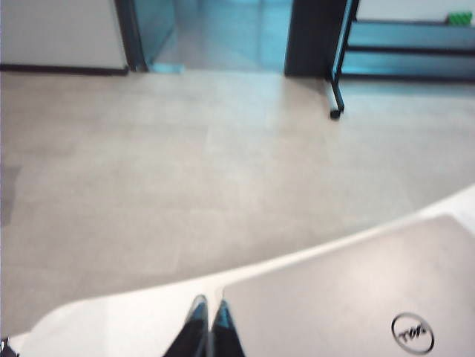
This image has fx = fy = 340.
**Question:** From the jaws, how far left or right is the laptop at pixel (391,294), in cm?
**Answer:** Right by 16.5 cm.

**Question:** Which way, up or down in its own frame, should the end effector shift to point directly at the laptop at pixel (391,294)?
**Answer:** Down.

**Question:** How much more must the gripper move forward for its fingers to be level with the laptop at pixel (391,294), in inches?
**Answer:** About 7.7 in.

